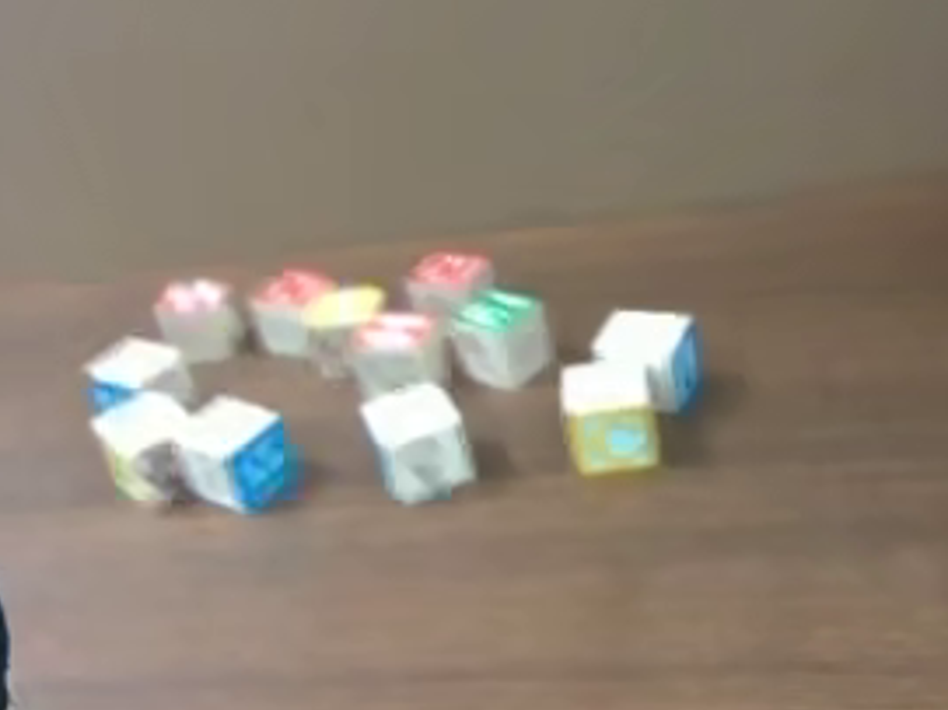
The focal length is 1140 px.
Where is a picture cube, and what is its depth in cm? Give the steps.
Position in the image: (411, 421)
Edges: (402, 389), (438, 495)
Size in pixels = √((438 - 402)² + (495 - 389)²) = 112 px
Real size ≈ 4.3 cm
Depth = focal length · real size / size in pixels = 1140 · 4.3 / 112 = 43.8 cm
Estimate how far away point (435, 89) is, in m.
0.620
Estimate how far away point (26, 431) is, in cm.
53.4
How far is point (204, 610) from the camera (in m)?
0.398
